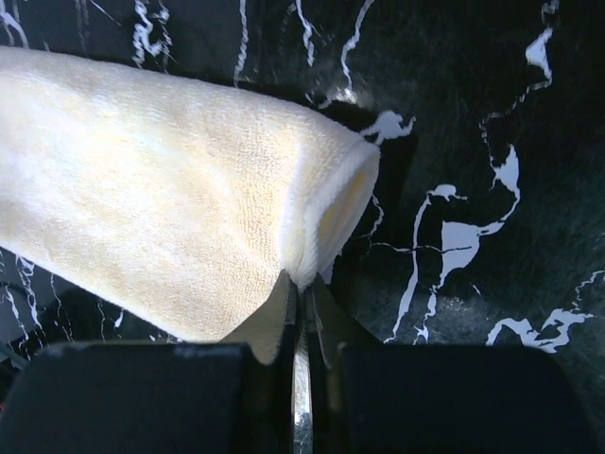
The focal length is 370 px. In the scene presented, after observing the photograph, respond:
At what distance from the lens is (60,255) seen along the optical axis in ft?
0.667

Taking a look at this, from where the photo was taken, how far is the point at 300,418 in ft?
0.652

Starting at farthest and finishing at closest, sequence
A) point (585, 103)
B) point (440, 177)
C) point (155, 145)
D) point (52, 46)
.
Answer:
1. point (52, 46)
2. point (155, 145)
3. point (440, 177)
4. point (585, 103)

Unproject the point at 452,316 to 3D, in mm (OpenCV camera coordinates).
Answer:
(56, 33, 141)

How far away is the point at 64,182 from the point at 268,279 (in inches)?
5.05

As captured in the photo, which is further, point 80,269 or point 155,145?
point 80,269

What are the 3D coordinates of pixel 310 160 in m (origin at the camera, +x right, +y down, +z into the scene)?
(0.001, -0.024, 0.124)

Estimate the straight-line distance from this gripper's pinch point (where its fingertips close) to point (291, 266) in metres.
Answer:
0.019

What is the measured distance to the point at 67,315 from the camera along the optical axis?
28.9 centimetres

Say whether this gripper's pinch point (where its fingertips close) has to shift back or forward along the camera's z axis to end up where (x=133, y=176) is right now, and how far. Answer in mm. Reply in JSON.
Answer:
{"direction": "forward", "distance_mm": 22}

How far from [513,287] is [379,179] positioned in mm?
60

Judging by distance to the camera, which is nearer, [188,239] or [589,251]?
[589,251]

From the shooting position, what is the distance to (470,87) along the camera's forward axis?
11.3cm

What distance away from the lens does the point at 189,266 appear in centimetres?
17.2

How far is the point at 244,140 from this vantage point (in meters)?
0.137

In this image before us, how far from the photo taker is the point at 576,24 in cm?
9.7

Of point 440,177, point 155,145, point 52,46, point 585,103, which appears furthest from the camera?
point 52,46

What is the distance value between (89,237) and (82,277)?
2.3cm

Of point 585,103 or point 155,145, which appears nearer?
point 585,103

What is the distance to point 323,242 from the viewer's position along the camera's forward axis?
131 millimetres

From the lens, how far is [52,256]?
0.674ft

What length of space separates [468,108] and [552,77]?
0.074 ft

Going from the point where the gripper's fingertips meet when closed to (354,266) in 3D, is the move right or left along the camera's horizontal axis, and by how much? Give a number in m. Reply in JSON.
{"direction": "right", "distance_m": 0.021}

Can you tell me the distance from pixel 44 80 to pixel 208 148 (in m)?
0.098

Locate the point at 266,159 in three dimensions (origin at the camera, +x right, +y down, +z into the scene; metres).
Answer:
(-0.015, -0.026, 0.135)

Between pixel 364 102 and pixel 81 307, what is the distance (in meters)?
0.259

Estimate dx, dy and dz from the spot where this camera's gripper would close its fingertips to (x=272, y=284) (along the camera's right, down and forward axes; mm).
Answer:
(-12, 3, 4)
